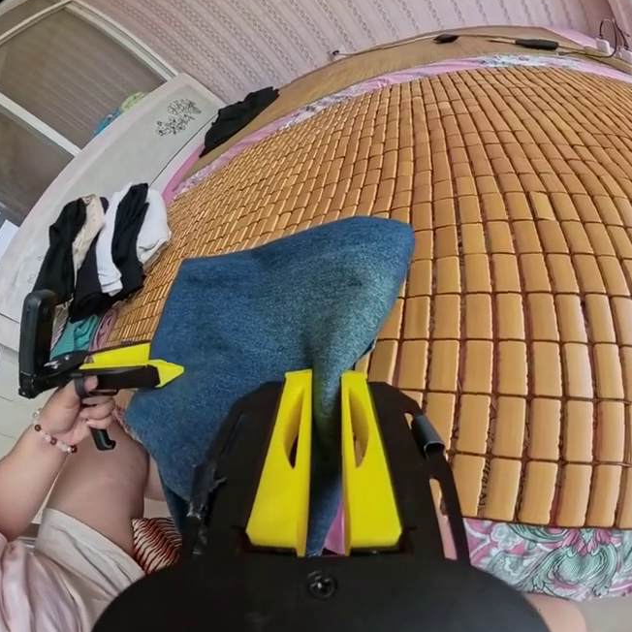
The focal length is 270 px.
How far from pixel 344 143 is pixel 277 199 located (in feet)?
0.553

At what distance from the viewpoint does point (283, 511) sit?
5.6cm

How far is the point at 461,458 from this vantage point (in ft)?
0.486

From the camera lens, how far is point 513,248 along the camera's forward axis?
0.666 feet

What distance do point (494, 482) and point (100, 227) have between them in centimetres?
90.0

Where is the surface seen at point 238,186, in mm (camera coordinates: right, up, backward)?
(-190, 330, -642)

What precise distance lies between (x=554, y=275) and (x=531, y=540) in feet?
0.653

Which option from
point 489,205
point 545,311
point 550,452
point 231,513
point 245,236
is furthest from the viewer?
point 245,236

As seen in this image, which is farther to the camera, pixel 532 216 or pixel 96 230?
pixel 96 230

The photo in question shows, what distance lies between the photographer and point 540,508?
0.344 feet

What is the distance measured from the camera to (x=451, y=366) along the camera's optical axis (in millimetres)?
184

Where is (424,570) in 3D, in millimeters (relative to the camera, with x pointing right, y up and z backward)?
(22, -49, -35)

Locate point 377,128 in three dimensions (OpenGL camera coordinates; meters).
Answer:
(0.110, 0.354, -0.445)

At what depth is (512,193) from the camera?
0.752ft

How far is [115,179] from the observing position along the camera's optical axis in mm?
1056

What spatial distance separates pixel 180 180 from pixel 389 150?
3.975 ft

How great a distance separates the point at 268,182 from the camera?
558 mm

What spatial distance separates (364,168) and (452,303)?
0.294 meters

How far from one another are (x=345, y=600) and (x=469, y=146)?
44.1 centimetres

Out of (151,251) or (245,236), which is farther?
(151,251)

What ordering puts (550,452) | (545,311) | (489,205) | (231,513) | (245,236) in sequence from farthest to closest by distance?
(245,236)
(489,205)
(545,311)
(550,452)
(231,513)

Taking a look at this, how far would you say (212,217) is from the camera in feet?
2.049

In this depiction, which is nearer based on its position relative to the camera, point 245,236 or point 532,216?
point 532,216
